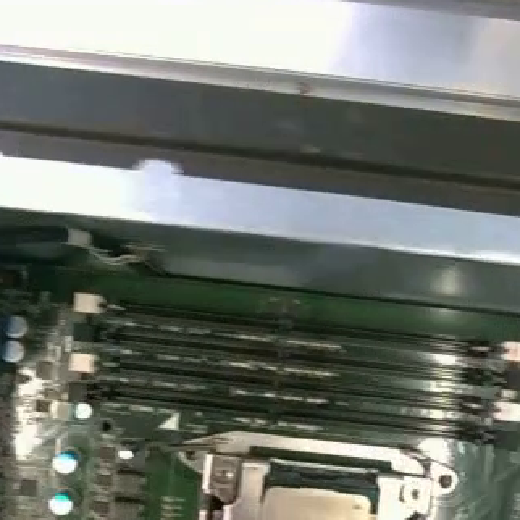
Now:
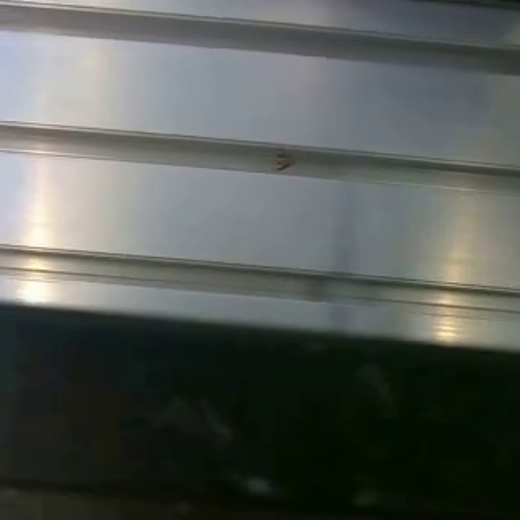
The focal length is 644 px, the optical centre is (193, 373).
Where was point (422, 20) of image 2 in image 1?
out of view
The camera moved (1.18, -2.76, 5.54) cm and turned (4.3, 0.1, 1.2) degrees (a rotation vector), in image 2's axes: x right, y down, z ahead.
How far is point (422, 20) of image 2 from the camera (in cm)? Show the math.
Same point in image 1: out of view, so can't triangulate
Depth by eye ≈ 20.8 cm
